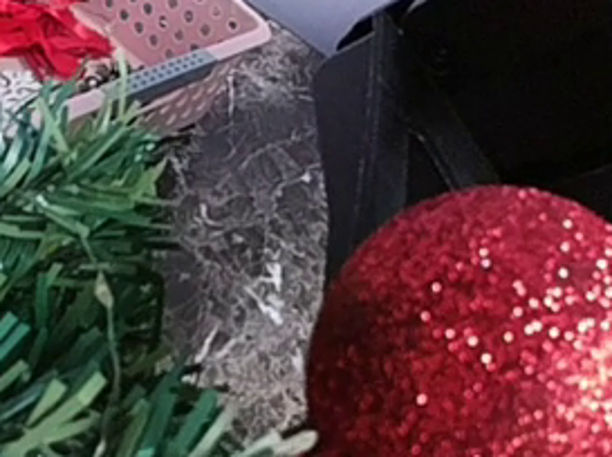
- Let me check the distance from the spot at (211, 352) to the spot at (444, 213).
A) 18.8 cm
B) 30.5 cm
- B
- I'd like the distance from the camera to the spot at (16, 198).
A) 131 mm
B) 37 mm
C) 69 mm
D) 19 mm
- A
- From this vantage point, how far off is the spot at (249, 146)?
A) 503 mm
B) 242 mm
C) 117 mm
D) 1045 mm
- A
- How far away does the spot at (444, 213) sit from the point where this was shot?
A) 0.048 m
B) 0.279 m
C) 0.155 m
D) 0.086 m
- D
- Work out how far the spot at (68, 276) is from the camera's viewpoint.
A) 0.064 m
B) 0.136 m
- B
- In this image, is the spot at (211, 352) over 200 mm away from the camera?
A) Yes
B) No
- A
